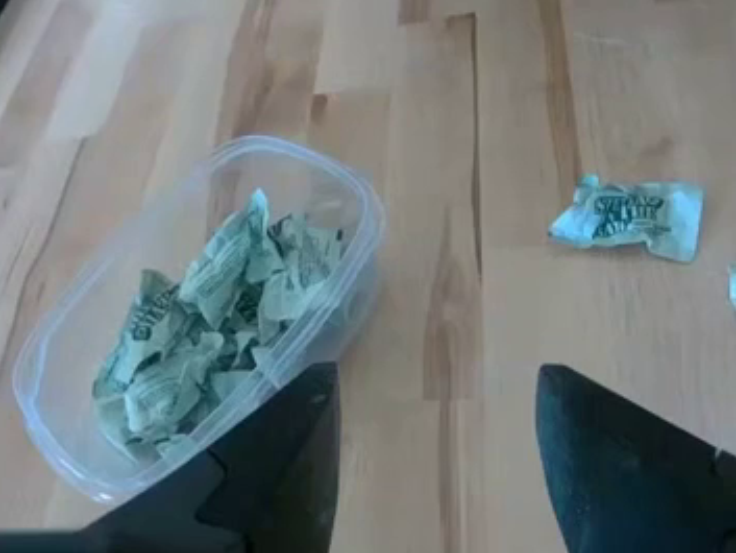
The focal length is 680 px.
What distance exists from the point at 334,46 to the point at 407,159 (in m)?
0.101

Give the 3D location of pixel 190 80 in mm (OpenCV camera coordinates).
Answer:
(-103, -114, 395)

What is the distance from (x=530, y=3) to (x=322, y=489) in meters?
0.324

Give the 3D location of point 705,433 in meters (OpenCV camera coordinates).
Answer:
(0.109, 0.050, 0.215)

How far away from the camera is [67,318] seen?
1.054ft

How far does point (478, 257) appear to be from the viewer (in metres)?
0.275

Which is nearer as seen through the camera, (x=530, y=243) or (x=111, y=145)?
(x=530, y=243)

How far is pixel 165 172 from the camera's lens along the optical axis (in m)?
0.359

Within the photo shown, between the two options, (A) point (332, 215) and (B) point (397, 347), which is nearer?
(B) point (397, 347)

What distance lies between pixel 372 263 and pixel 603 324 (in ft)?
0.297

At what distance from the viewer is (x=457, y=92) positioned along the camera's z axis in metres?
0.329

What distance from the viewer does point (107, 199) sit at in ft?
1.182

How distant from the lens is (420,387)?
253mm

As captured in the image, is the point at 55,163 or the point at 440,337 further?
the point at 55,163

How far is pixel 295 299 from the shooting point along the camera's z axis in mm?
248

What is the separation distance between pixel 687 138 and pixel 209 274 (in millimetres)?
202

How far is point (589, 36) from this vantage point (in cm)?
32.3

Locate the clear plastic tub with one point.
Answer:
(197, 322)
